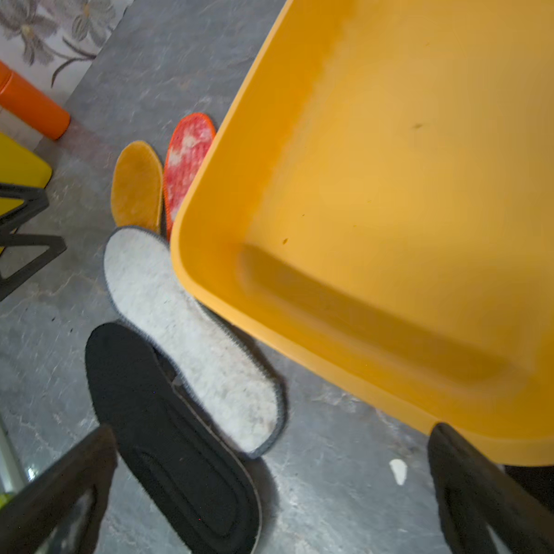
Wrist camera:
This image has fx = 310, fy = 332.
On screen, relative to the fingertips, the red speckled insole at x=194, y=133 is higher.
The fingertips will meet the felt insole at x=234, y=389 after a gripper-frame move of 26 mm to the left, 97 mm down and 114 mm forward.
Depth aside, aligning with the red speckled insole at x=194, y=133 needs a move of 88 mm to the left and 57 mm up.
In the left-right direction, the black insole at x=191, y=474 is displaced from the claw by 58 mm to the left.
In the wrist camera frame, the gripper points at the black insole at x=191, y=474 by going down.
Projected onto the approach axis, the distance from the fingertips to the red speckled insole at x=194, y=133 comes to 330 mm.
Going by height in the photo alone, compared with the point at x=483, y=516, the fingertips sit higher.
